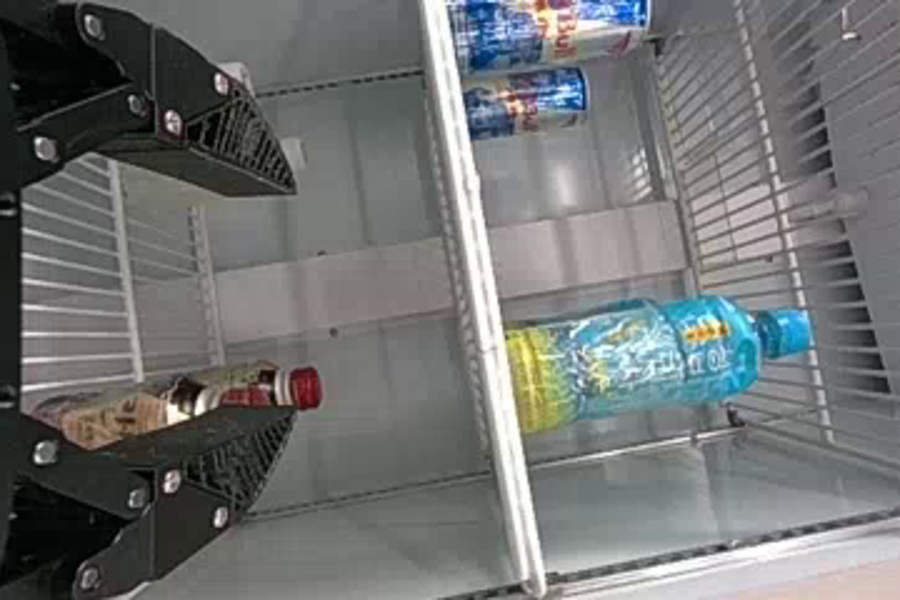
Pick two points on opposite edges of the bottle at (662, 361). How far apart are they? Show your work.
Actual span ≈ 6.5 cm
Edges: (653, 304), (669, 405)
Apparent span = √((669 - 653)² + (405 - 304)²) = 102 px
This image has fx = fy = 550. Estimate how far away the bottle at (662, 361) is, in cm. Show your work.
Distance = focal length × actual span / apparent span = 550 × 6.5 / 102 = 35.0 cm
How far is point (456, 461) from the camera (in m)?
0.632
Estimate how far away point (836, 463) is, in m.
0.451
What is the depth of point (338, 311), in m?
0.623
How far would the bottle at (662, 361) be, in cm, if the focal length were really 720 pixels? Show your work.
Distance = focal length × actual span / apparent span = 720 × 6.5 / 102 = 45.9 cm
